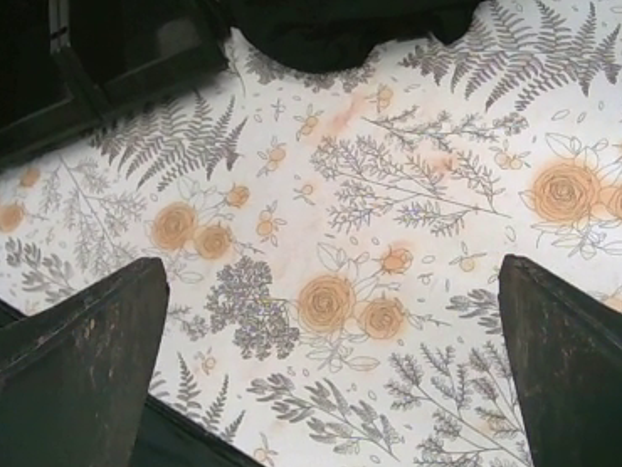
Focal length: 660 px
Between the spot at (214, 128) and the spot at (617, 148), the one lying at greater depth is the spot at (214, 128).
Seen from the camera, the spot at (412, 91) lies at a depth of 483 mm.
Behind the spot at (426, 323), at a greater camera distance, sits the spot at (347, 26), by 68 mm.
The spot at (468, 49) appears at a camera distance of 477 mm.
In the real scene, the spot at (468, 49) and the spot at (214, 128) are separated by 212 mm, point to point.
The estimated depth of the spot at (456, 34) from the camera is 477 mm.
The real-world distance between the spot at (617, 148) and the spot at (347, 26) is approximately 210 mm.
